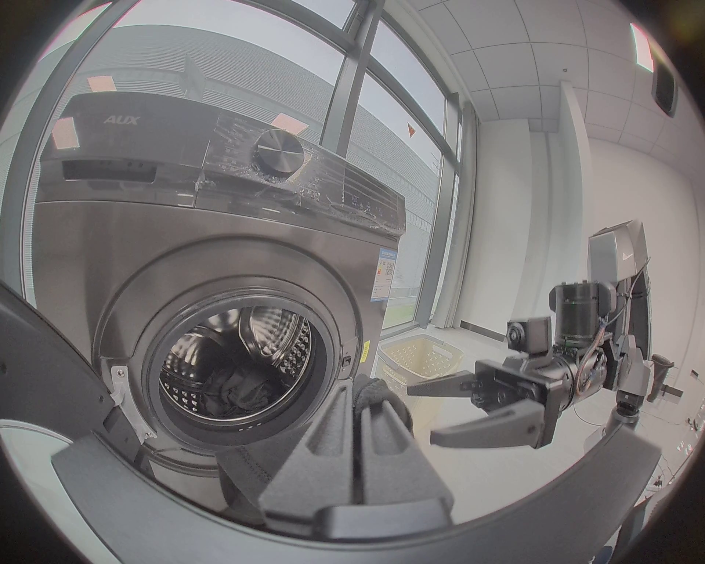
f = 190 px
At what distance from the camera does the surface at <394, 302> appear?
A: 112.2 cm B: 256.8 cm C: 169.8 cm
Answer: C: 169.8 cm
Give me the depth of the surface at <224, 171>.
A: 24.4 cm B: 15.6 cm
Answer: B: 15.6 cm
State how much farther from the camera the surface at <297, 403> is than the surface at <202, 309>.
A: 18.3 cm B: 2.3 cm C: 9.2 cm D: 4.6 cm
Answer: A: 18.3 cm
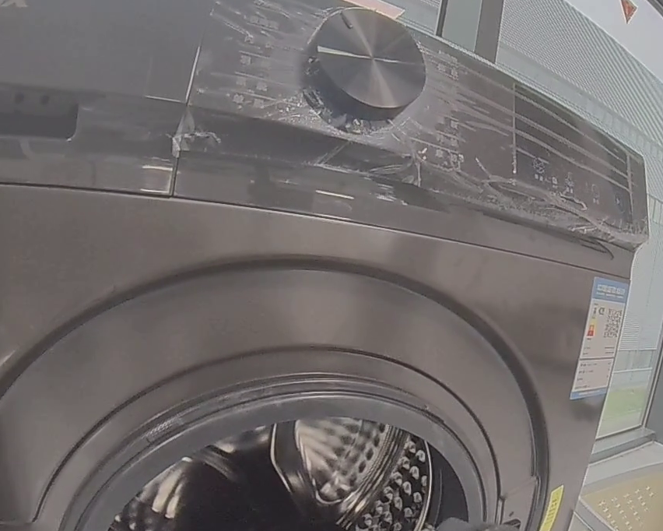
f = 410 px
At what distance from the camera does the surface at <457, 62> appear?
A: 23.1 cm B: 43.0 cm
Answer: A: 23.1 cm
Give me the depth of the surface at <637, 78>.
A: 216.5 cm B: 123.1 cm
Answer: B: 123.1 cm
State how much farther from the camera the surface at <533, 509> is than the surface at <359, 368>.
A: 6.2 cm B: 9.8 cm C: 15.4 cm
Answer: A: 6.2 cm
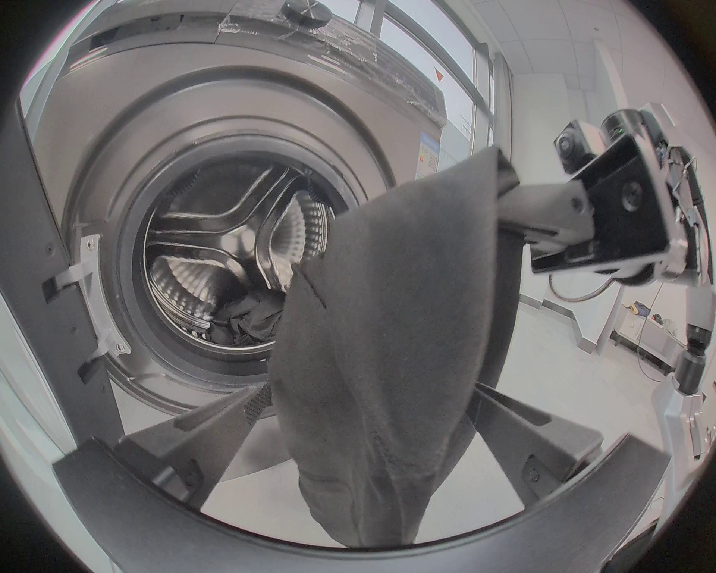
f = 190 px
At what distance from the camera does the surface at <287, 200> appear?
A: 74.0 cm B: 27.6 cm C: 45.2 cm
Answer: C: 45.2 cm
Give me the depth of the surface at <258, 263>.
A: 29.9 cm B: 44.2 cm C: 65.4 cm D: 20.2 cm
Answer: B: 44.2 cm
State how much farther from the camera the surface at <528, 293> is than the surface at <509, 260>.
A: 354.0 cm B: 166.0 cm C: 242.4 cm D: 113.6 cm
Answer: B: 166.0 cm
